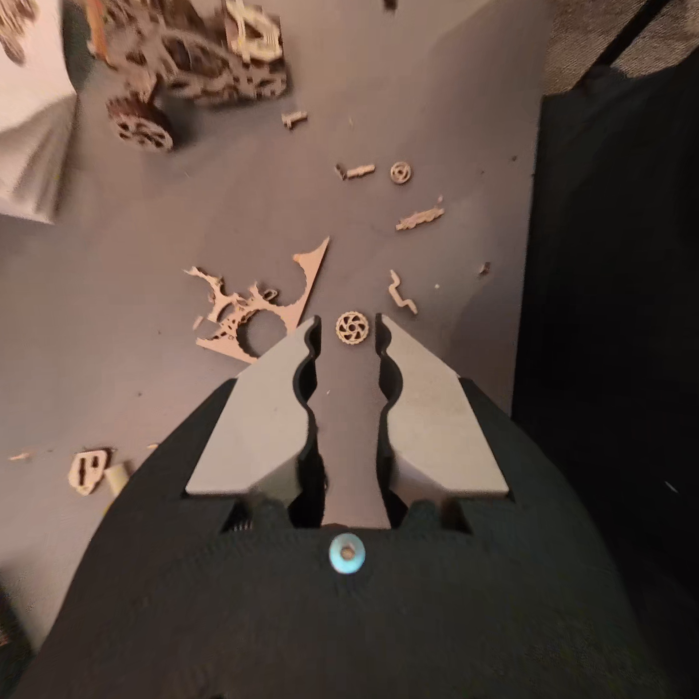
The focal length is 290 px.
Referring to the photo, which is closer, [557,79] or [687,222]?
[687,222]

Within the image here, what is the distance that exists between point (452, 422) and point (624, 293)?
0.150 metres

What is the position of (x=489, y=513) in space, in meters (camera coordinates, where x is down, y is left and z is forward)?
(0.033, -0.028, 0.058)

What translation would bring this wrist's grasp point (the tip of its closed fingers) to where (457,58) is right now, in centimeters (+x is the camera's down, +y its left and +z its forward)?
(-17.7, -7.1, 4.2)

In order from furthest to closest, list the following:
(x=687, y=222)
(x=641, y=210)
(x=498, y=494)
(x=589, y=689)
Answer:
1. (x=641, y=210)
2. (x=687, y=222)
3. (x=498, y=494)
4. (x=589, y=689)

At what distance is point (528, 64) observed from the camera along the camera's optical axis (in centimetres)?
19.3

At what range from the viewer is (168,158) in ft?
0.644

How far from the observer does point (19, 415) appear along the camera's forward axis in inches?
7.80

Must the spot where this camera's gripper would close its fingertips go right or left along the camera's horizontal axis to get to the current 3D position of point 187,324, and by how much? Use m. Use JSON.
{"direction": "left", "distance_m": 0.109}

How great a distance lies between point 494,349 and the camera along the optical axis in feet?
0.639

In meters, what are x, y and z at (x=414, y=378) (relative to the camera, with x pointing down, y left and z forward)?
(0.009, -0.021, 0.094)

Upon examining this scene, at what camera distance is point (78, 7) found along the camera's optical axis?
0.196 metres

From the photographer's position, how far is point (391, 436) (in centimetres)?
7.4

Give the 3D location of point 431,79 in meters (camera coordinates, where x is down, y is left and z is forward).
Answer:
(-0.179, -0.054, 0.194)

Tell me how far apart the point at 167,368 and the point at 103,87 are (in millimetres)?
193

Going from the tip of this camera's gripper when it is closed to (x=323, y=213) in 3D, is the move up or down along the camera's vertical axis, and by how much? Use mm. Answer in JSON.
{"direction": "up", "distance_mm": 75}

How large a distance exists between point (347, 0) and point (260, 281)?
19.5cm

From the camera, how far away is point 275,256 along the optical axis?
7.73 inches

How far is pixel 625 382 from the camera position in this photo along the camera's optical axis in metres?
0.156

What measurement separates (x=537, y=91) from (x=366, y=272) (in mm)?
163

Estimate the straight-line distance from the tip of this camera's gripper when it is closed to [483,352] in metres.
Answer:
0.101

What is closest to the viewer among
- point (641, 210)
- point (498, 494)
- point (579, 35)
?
point (498, 494)

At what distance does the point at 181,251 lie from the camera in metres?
0.197

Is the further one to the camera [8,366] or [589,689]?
[8,366]

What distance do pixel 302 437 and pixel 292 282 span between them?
14.2 cm

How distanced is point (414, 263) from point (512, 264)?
64 millimetres
